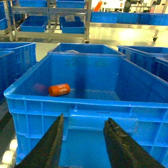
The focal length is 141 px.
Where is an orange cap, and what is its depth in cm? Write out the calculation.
Position in the image: (59, 89)
Endpoints: (48, 92), (69, 88)
Size in pixels = sqrt((69 - 48)^2 + (92 - 88)^2) = 21 px
Actual size ≈ 8.8 cm
Depth = focal length * actual size / size in pixels = 141 * 8.8 / 21 = 59.1 cm
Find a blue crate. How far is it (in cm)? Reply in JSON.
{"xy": [92, 105], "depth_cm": 20.7}
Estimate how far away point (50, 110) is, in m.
0.22
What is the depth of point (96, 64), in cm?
60.2
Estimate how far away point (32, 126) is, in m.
0.24
